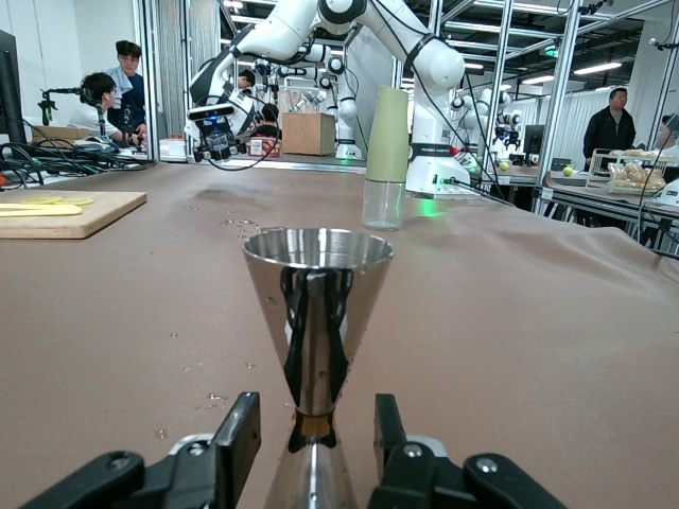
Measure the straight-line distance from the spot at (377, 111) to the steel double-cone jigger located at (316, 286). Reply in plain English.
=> approx 0.639 m
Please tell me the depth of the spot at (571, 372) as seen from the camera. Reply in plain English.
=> I'd estimate 0.284 m.
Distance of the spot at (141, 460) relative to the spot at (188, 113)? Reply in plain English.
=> Best guess: 0.999 m.
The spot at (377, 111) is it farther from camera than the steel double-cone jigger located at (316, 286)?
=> yes
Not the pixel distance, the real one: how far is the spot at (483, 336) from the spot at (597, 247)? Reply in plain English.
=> They're about 0.431 m apart.
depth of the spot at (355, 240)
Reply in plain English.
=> Maybe 0.150 m.
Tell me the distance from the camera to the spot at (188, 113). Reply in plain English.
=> 0.971 m, roughly.
